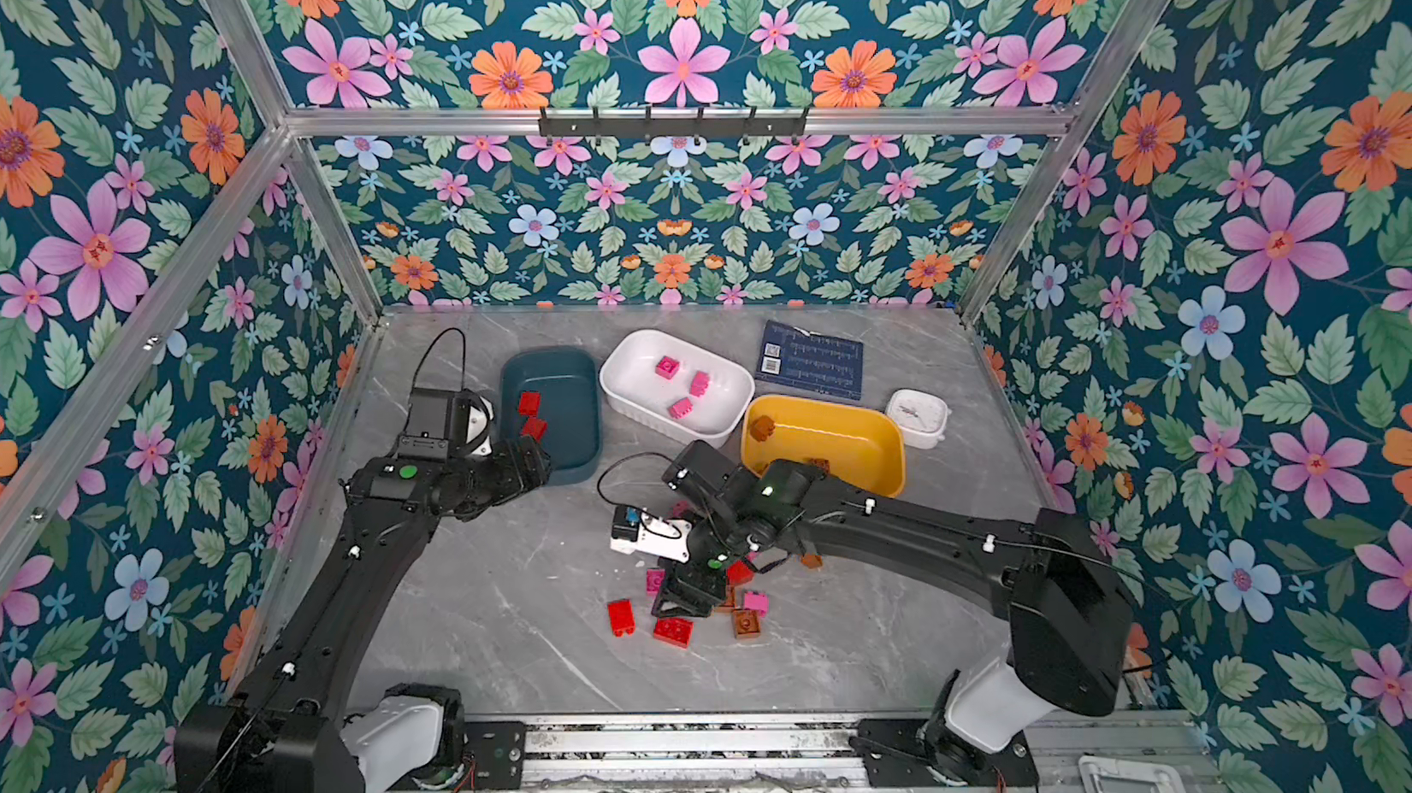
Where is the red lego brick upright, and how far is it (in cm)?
(621, 613), 85.4 cm
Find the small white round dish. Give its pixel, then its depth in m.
(922, 417), 1.024 m
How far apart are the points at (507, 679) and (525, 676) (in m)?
0.023
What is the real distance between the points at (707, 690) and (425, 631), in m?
0.385
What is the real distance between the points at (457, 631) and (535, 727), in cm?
16.2
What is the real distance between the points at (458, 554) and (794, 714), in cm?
50.6
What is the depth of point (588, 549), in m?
0.918
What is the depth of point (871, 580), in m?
0.892
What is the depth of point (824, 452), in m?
1.022
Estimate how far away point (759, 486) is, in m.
0.616
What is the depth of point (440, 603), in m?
0.868
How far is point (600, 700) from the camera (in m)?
0.798
